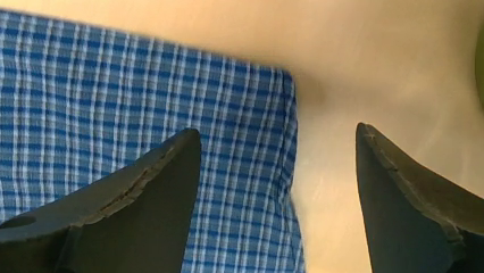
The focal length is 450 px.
Does the blue cloth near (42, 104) appear on the left or right relative to the tool tip? Left.
Tell me how much farther the gripper must advance to line up with the blue cloth. 0.021 metres.
